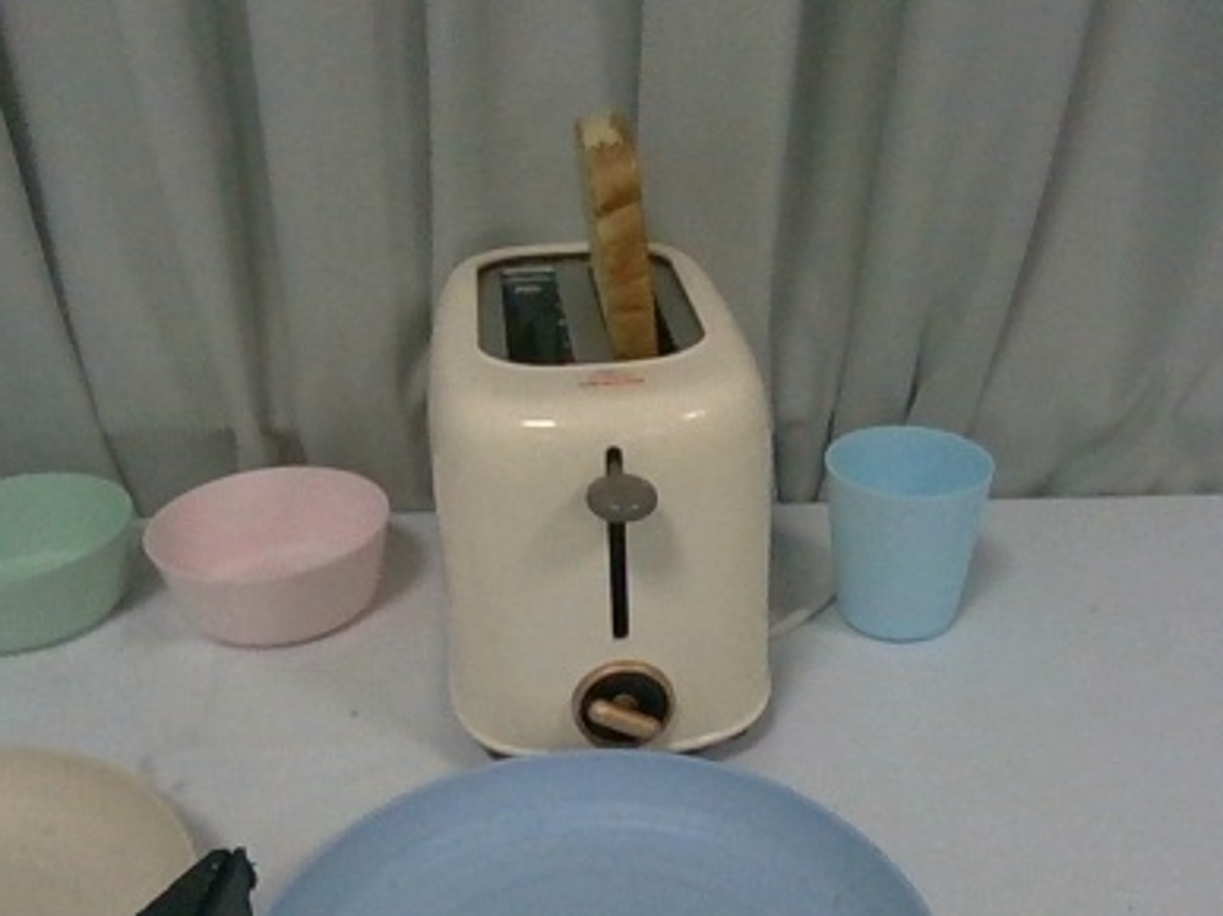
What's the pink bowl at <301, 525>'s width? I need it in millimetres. Around 110 millimetres
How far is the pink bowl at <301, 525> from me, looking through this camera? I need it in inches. Around 26.2 inches
